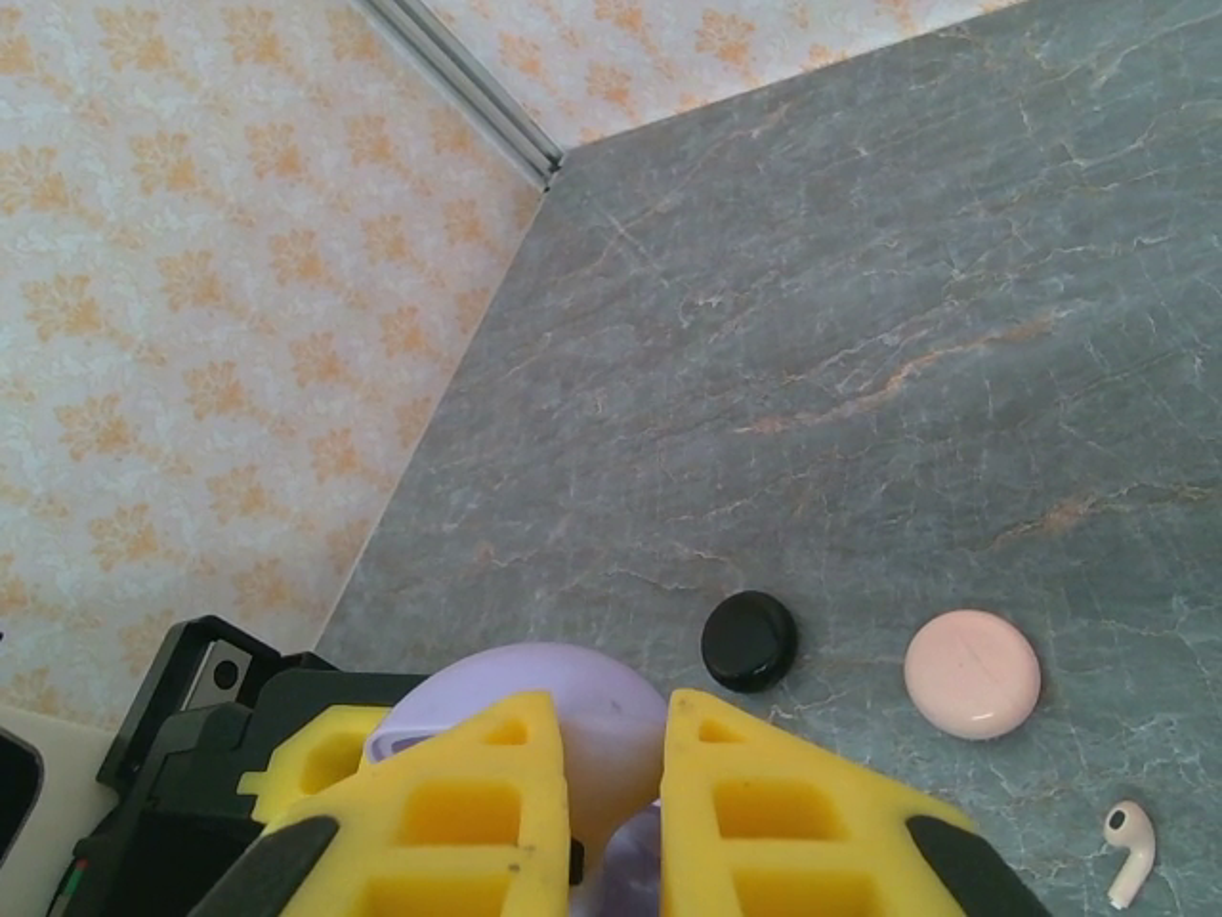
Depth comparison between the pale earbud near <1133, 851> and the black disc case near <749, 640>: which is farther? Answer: black disc case
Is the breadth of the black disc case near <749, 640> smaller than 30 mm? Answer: No
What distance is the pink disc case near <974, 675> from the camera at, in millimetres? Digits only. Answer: 284
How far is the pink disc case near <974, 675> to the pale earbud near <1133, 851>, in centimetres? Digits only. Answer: 6.9
